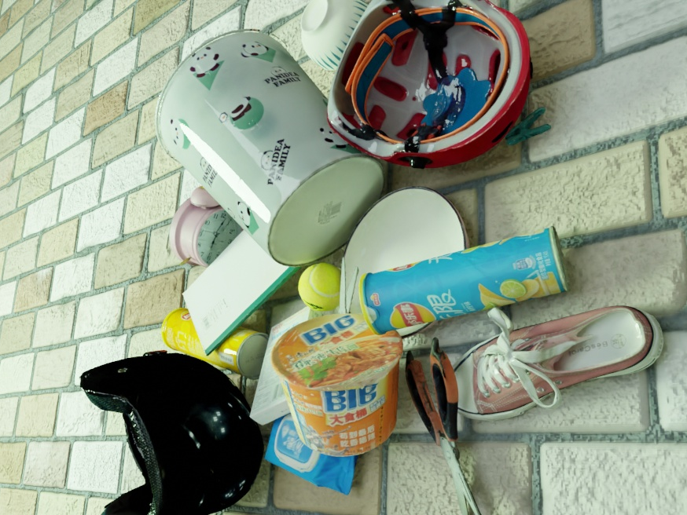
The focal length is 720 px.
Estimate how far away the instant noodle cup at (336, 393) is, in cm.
83.6
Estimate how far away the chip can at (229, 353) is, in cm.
110.1
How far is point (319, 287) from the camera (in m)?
0.93
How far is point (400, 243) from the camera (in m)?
0.87
